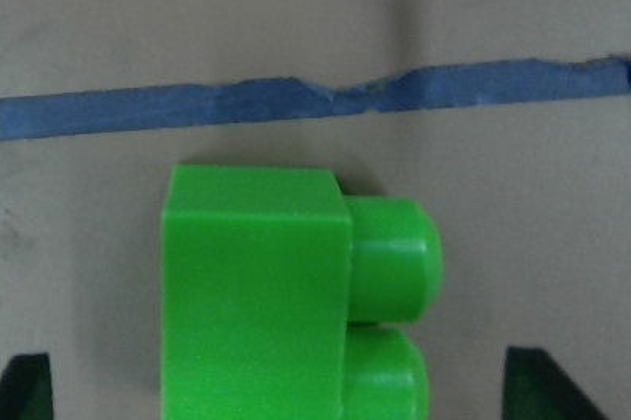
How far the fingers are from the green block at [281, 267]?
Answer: around 0.029 meters
